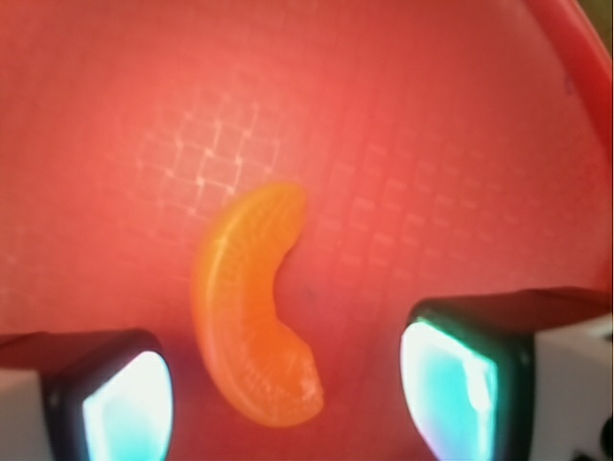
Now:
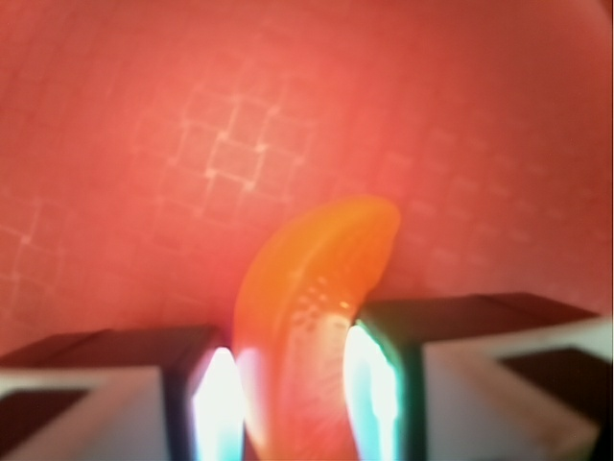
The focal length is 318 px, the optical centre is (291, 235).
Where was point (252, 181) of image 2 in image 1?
[233, 187]
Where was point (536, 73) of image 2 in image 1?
[452, 96]
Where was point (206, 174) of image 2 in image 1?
[197, 182]
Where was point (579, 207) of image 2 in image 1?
[490, 199]
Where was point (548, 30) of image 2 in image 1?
[463, 59]
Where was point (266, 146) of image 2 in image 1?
[242, 160]
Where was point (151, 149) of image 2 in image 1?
[152, 164]
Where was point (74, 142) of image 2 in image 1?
[90, 160]
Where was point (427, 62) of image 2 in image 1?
[363, 93]
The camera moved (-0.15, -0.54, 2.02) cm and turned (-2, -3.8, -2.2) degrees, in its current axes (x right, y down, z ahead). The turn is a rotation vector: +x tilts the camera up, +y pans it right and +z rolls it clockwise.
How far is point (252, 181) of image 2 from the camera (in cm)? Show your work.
Same point in image 1: (233, 187)
Lens distortion: small
Without the rotation = (233, 187) rotated by (2, 3.8, 2.2) degrees = (256, 174)
Shift in y = 174 - 181 = -7 px, too small to triangulate
Depth by eye ≈ 6.5 cm
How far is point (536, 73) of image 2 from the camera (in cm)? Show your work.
Same point in image 1: (452, 96)
Lens distortion: too large to triangulate
Depth by eye ≈ 7.1 cm
